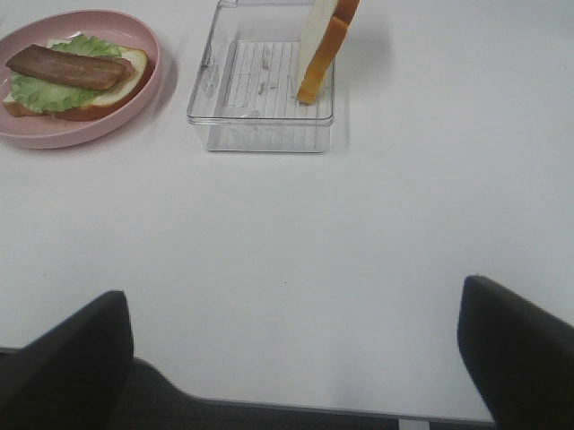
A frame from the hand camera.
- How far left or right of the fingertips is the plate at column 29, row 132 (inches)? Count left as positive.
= 9.8
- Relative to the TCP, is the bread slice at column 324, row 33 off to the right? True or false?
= true
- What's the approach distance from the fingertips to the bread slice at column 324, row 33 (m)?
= 0.314
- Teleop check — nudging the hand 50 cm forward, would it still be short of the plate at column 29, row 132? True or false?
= false
